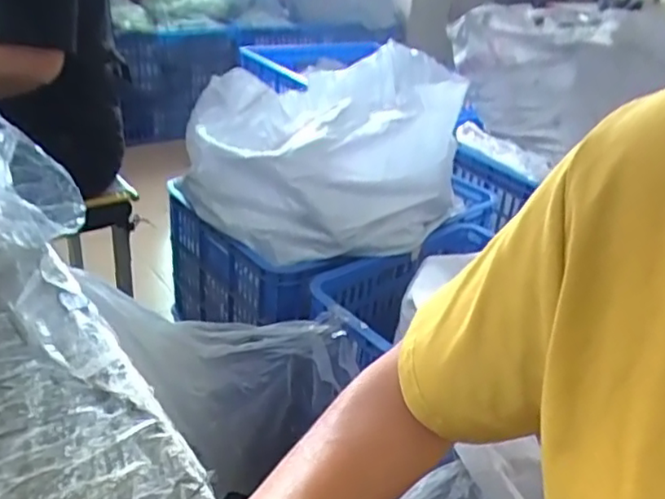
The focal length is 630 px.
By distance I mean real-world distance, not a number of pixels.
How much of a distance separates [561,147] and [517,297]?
157.8 cm

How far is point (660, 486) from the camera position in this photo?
0.735 ft

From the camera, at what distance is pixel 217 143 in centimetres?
108.3

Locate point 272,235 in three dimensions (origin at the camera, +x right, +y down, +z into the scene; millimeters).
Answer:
(-97, -23, 1020)

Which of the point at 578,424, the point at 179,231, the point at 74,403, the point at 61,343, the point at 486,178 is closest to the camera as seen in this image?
the point at 578,424

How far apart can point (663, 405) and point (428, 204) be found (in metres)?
0.855

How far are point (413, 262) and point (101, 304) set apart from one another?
1.851 ft

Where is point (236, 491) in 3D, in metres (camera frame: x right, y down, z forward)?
(-0.168, 0.424, 1.103)

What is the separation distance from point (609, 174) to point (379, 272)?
2.654 feet

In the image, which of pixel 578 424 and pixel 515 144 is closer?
pixel 578 424

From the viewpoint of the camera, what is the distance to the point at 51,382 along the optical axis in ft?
1.585

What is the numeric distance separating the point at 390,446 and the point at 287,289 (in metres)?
0.653

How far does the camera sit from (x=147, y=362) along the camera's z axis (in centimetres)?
79.0

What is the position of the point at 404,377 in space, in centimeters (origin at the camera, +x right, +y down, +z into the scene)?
(4.2, 7.4, 36.6)

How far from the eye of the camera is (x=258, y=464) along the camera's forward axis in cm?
104.4

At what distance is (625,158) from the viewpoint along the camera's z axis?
238 millimetres

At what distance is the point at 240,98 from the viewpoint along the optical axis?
112.5 cm

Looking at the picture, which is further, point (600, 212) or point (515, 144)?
point (515, 144)

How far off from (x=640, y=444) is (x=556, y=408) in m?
0.038

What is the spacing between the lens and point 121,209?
1227mm

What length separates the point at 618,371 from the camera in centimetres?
24.0

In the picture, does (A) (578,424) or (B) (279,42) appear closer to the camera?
(A) (578,424)

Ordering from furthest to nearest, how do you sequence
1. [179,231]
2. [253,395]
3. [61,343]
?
[179,231] > [253,395] > [61,343]
